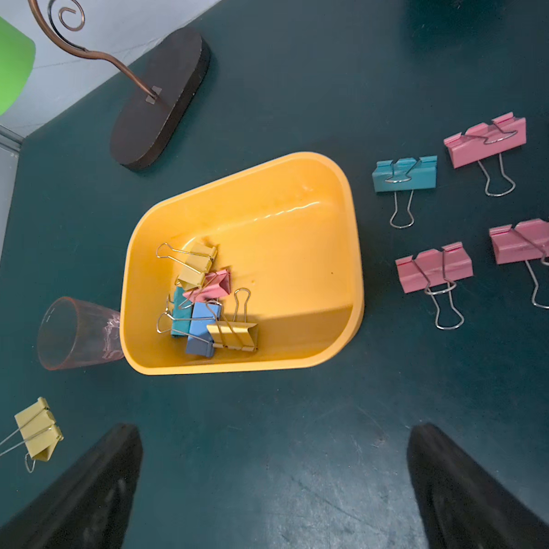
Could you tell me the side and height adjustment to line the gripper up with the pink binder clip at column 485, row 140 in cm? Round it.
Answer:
Right 17 centimetres; up 6 centimetres.
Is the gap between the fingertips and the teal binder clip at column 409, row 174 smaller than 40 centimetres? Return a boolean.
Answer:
True
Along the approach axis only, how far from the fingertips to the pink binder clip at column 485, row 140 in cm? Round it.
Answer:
Approx. 20 centimetres.
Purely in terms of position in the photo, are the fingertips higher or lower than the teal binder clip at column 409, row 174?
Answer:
Lower.
